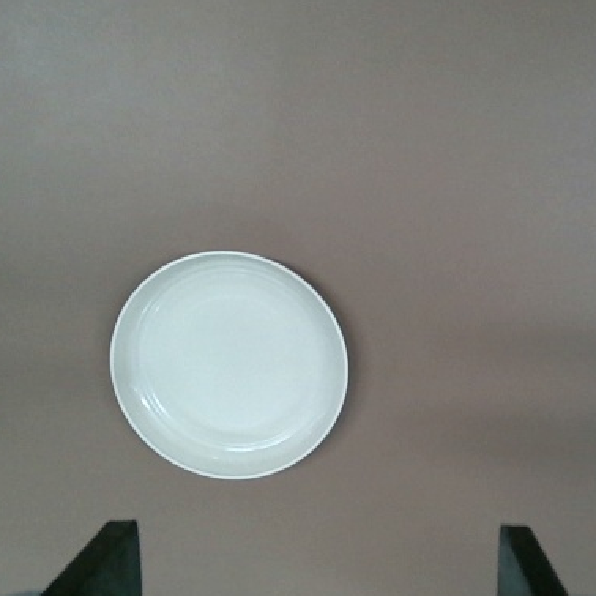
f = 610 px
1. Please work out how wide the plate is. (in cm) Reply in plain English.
Best guess: 19.9 cm.
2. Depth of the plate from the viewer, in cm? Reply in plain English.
That's 52.6 cm.
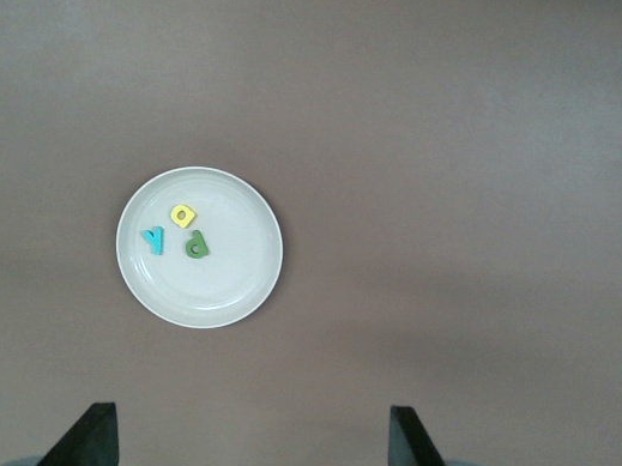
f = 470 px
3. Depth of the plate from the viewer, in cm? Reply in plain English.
That's 58.0 cm.
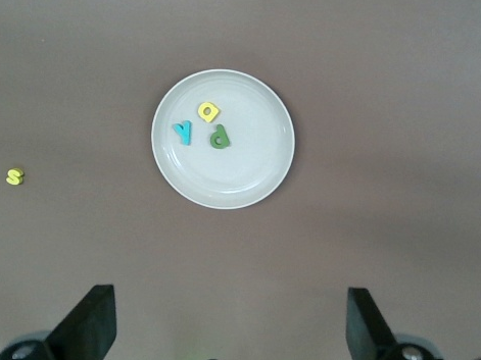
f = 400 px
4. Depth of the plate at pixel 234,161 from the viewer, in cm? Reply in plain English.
That's 57.2 cm.
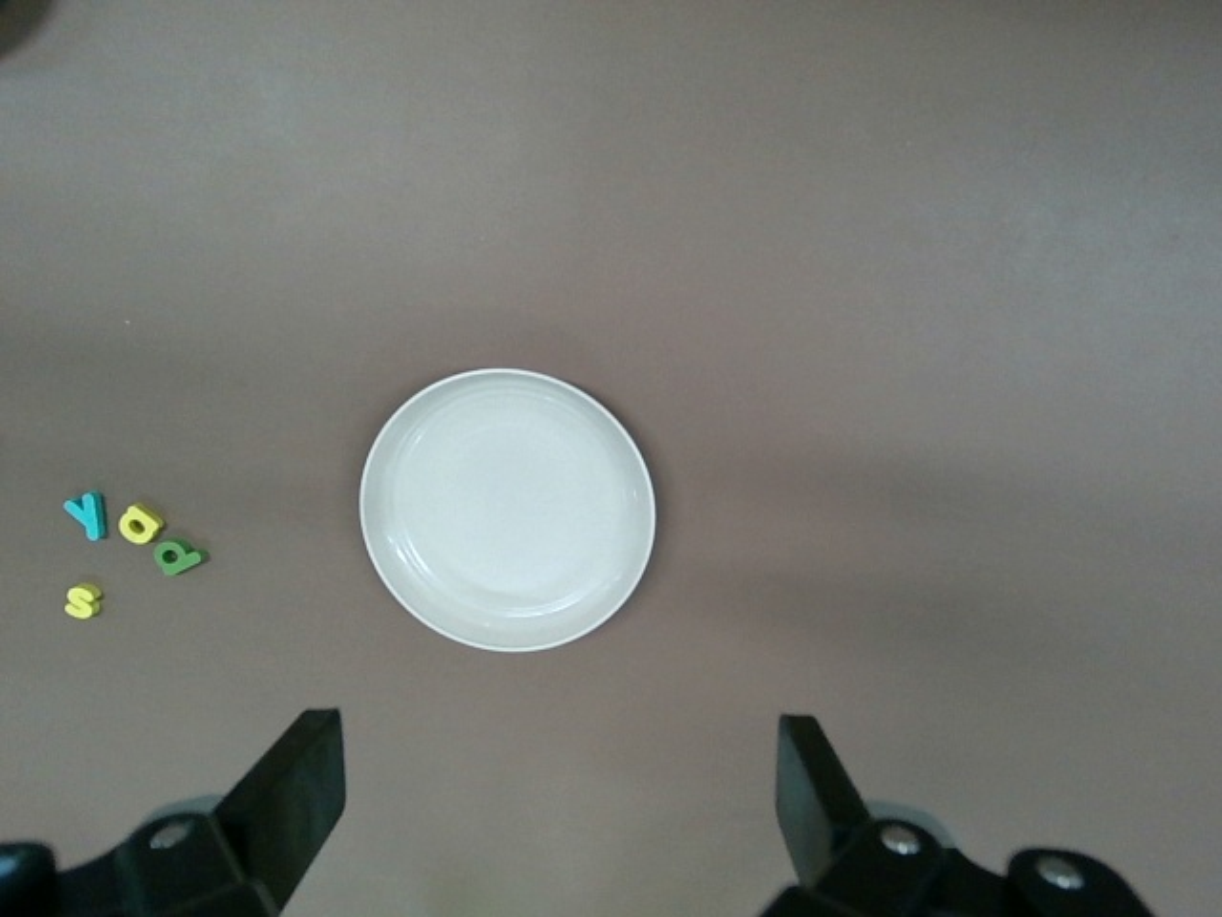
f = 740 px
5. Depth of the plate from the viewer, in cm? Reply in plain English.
That's 51.1 cm.
